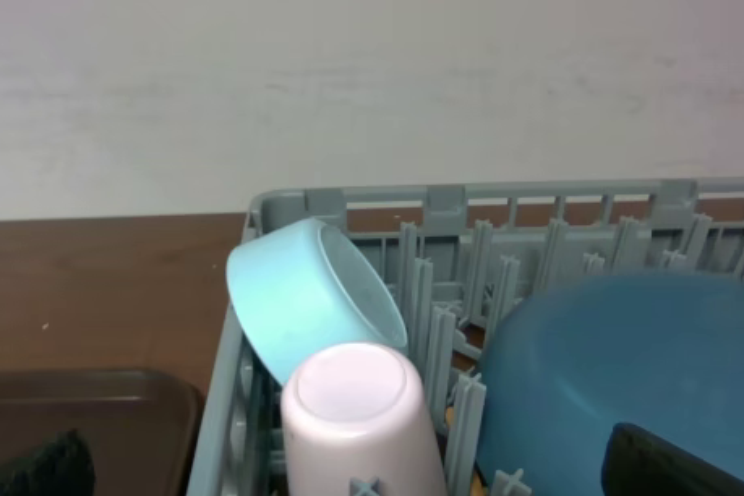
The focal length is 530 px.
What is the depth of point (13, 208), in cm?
59.3
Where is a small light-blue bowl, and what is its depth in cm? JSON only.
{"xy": [313, 303], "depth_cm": 25.0}
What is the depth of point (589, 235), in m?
0.397
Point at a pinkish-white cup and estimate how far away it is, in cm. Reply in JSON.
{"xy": [357, 420], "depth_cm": 19.5}
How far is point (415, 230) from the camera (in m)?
0.403
